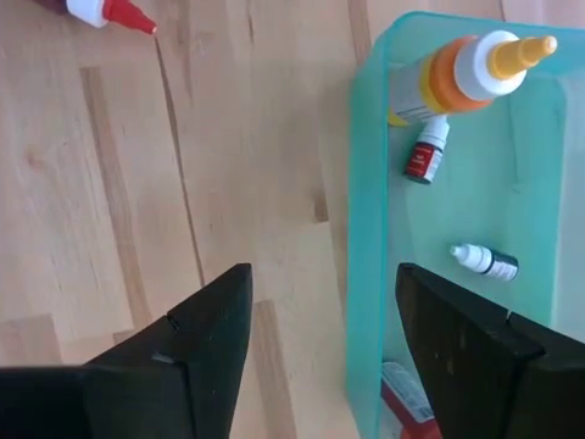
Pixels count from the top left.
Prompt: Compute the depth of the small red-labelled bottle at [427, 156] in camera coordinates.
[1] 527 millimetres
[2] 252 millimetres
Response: 2

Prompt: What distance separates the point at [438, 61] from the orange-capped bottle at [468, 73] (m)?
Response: 0.022 metres

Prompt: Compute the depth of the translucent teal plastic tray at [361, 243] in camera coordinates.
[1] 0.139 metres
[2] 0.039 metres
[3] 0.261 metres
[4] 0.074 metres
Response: 3

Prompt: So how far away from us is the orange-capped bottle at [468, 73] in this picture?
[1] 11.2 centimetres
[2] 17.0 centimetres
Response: 2

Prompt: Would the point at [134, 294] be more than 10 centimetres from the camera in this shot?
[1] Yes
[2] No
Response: 1

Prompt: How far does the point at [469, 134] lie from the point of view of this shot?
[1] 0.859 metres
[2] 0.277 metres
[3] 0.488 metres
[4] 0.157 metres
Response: 2

